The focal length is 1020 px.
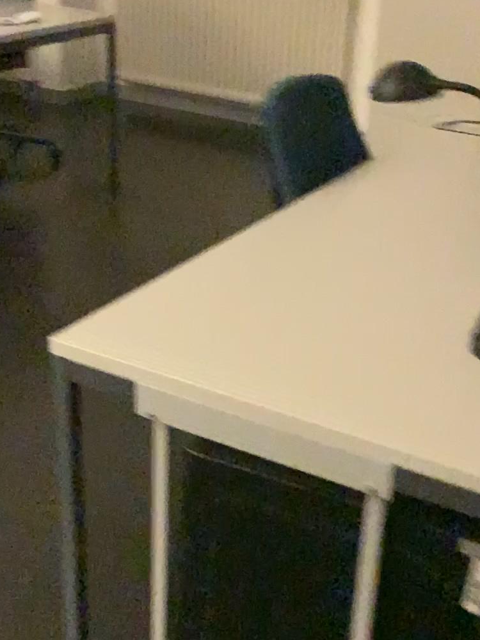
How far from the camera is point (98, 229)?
4.02m

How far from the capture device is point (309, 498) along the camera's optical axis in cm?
145

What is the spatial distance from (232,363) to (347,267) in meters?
0.43

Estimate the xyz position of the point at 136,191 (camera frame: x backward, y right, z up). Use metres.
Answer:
(-4.45, -0.45, 0.56)

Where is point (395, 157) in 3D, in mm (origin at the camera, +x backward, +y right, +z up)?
(-2606, 399, 415)

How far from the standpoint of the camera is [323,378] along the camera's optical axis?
1.46 m

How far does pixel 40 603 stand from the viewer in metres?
2.09

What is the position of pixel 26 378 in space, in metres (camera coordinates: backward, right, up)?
(-2.91, -0.61, -0.17)

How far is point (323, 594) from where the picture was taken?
4.91 feet

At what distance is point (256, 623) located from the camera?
1.57m

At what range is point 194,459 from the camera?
1.52 meters

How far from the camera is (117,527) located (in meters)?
2.30

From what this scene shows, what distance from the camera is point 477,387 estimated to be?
145 centimetres
